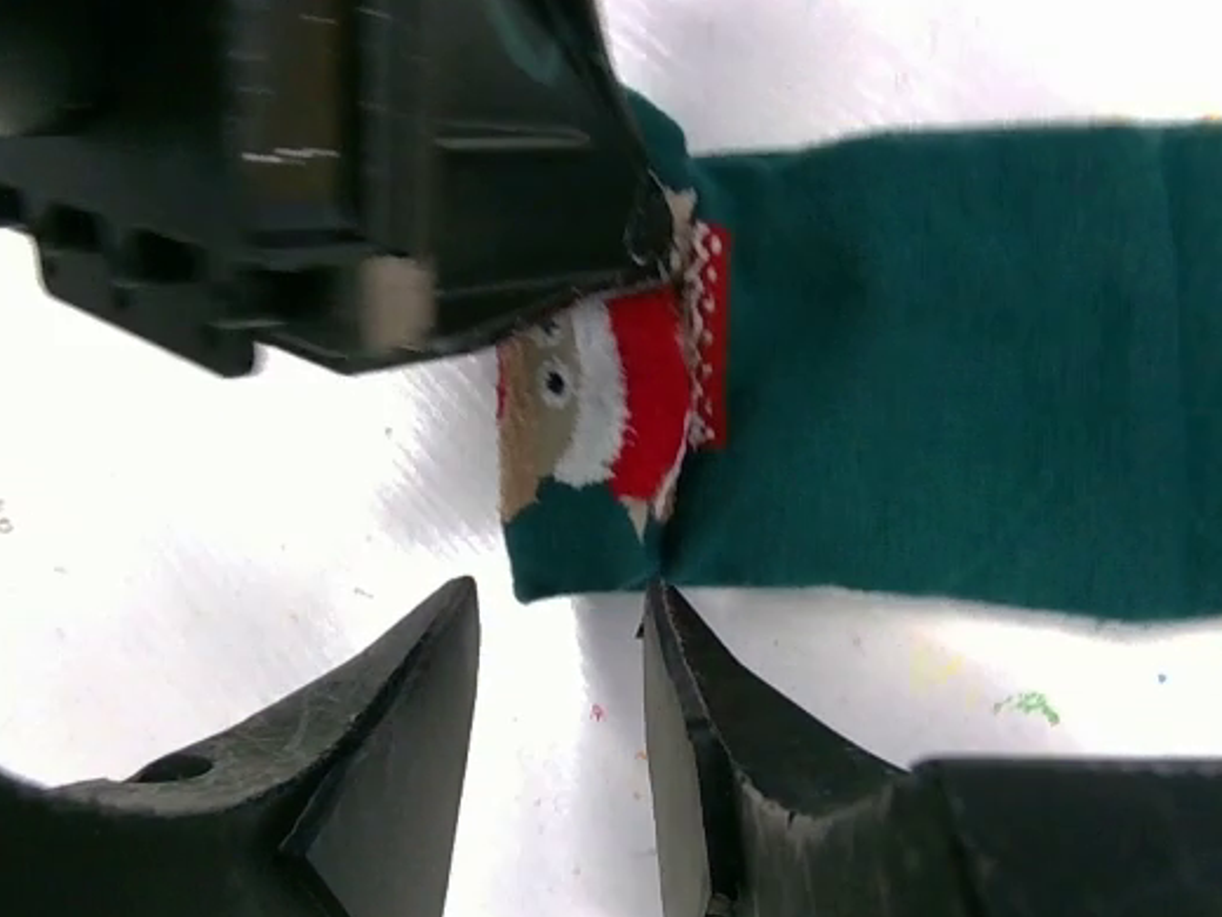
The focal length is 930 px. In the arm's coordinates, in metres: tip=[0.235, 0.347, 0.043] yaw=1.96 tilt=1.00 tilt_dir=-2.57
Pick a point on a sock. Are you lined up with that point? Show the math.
Sock: pixel (1006, 367)
Going straight down, the gripper lands at: (583, 604)
Error right in the picture ~ 0.073 m
Error up in the picture ~ 0.040 m
Picture right, in the arm's axes = (cos(yaw), sin(yaw)) = (cos(1.96), sin(1.96)) = (-0.379, 0.925)
Picture up, in the arm's axes = (-sin(yaw), cos(yaw)) = (-0.925, -0.379)
Move = error right * picture right + error up * picture up = 0.073 * (-0.379, 0.925) + 0.040 * (-0.925, -0.379) = (-0.065, 0.052) m
Goal = tip + move = (0.235, 0.347) + (-0.065, 0.052) = (0.170, 0.399) m
Distance to move = sqrt((-0.065)**2 + 0.052**2) = 0.083 m
Lined up (within 0.02 m)? 0.083 >= 0.02, so no
